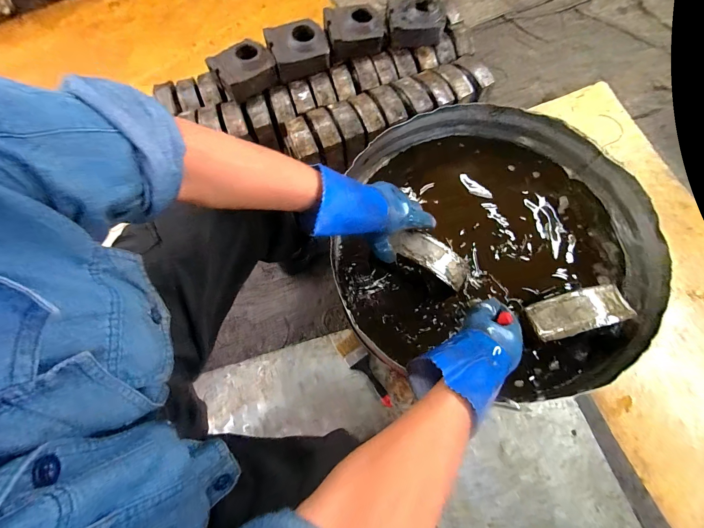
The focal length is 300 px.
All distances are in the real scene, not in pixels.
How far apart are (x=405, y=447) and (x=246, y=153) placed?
1.152ft

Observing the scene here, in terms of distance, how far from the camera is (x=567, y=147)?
625 millimetres

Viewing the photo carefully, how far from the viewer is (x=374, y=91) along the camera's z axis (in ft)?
3.319

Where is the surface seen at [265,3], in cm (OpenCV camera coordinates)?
(-44.7, -135.0, 153.6)

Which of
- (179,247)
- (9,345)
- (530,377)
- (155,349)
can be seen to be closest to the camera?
(9,345)

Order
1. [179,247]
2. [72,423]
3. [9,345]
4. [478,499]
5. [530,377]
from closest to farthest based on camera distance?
[9,345] < [72,423] < [179,247] < [530,377] < [478,499]

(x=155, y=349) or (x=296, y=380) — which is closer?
(x=155, y=349)

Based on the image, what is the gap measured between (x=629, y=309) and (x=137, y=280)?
69.1 cm

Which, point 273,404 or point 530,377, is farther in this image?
point 273,404

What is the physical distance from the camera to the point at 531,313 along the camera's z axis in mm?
498

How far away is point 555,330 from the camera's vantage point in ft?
1.557

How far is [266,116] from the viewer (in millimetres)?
1020

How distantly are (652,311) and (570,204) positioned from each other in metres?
0.251

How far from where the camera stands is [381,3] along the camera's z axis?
4.670 ft

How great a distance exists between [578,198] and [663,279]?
21.7 centimetres

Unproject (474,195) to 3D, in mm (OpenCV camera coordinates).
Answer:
(271, -151, 657)

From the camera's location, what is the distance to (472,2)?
4.765ft

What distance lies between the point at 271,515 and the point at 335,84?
1.143 metres

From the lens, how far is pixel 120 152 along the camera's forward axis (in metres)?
0.255

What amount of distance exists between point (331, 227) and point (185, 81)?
1.114 meters

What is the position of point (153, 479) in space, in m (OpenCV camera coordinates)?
(-0.153, 0.165, 0.228)

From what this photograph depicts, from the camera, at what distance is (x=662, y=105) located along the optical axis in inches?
45.71

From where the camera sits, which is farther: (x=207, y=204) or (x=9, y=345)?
(x=207, y=204)
